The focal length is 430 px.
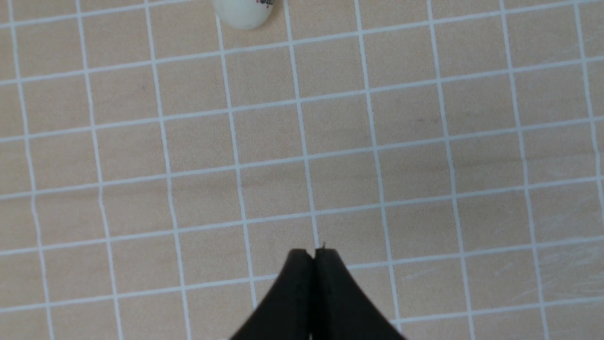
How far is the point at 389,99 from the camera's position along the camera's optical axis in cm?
29.0

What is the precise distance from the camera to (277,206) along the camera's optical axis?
0.292 m

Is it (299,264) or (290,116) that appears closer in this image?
(299,264)

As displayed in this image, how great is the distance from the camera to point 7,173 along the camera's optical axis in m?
0.298

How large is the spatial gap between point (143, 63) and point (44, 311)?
185 millimetres

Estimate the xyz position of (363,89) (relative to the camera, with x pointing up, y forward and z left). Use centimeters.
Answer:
(5.9, 29.1, -4.1)

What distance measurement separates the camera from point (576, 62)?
0.285 m

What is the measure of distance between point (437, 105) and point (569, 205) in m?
0.110

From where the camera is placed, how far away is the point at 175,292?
0.294 m

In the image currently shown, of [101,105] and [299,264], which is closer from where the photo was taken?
[299,264]

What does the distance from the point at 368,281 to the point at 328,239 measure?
0.039 meters

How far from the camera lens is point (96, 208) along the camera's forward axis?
29.6 cm

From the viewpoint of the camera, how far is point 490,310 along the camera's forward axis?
0.287 m

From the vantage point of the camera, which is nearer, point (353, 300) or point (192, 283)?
point (353, 300)

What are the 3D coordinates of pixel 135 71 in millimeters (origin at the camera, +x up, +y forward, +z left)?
(72, 296, 117)

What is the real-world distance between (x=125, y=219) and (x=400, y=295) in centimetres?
19.5

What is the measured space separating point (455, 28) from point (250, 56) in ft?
0.460

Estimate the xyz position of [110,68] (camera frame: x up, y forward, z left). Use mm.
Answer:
(74, 297, 134)

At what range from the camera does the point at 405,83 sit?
0.290 metres

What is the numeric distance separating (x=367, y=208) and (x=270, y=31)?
0.452ft

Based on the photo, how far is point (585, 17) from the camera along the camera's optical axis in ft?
0.937
